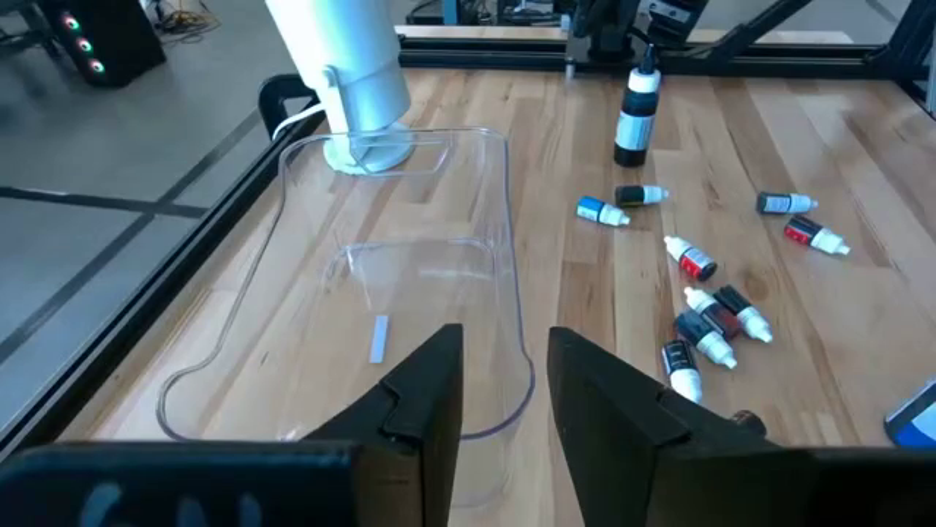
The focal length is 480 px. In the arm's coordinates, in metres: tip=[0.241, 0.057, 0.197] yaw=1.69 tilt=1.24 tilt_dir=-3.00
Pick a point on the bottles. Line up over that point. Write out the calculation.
Bottles: at (702, 306)
Spot straight below the gripper: below the picture
Offset right in the picture ≈ 0.146 m
Offset up in the picture ≈ 0.179 m
Picture right, in the arm's axes = (cos(yaw), sin(yaw)) = (cos(1.69), sin(1.69)) = (-0.119, 0.993)
Picture up, in the arm's axes = (-sin(yaw), cos(yaw)) = (-0.993, -0.119)
Move = offset right * picture right + offset up * picture up = 0.146 * (-0.119, 0.993) + 0.179 * (-0.993, -0.119) = (-0.195, 0.124) m
Goal = tip + move = (0.241, 0.057) + (-0.195, 0.124) = (0.046, 0.181) m
Distance to move = sqrt((-0.195)^2 + 0.124^2) = 0.231 m
Lined up before moving (within 0.02 m)? 0.231 >= 0.02, so no
